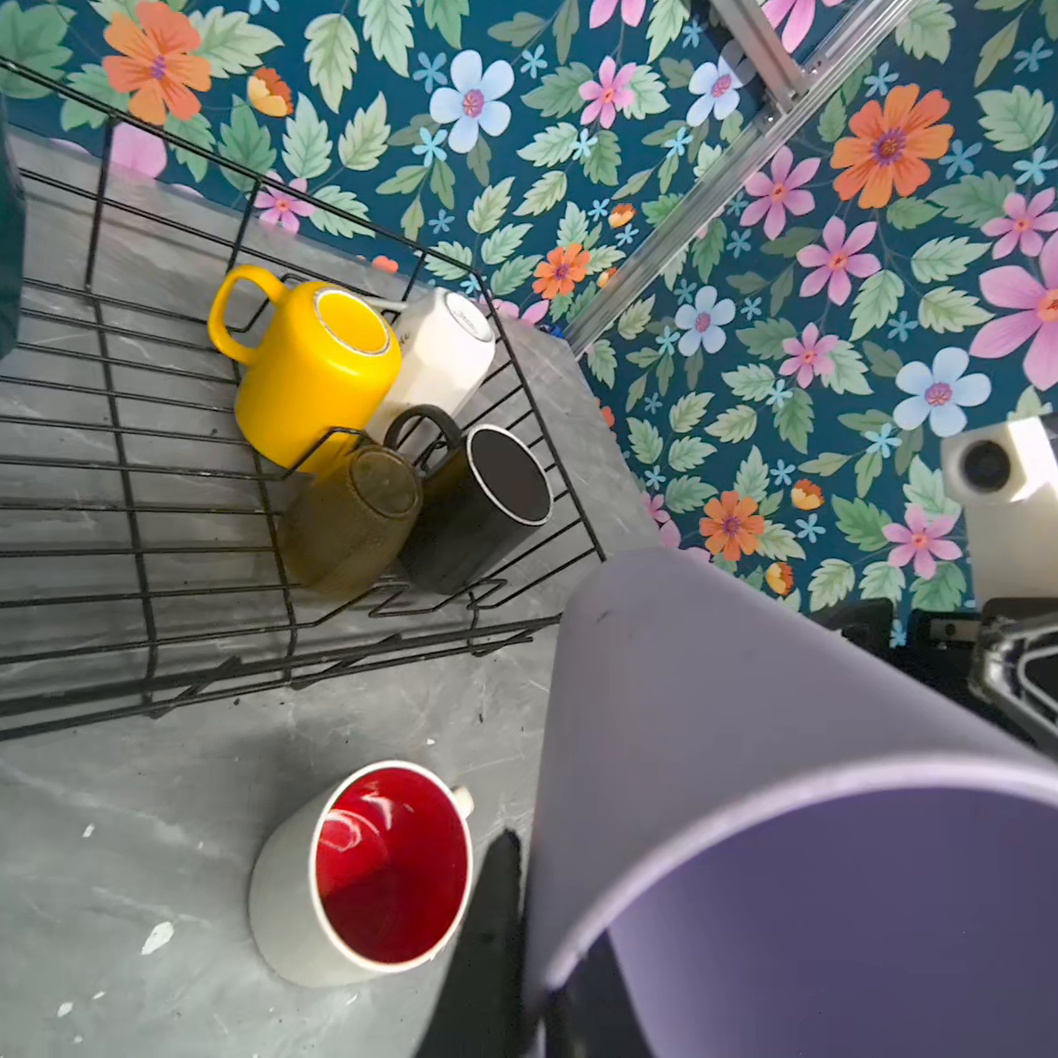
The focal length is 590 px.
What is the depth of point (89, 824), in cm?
27.3
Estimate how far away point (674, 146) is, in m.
0.726
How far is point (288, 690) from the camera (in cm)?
36.5
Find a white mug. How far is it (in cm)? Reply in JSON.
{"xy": [363, 868], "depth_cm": 33.2}
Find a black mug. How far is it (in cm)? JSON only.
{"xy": [487, 509], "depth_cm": 38.5}
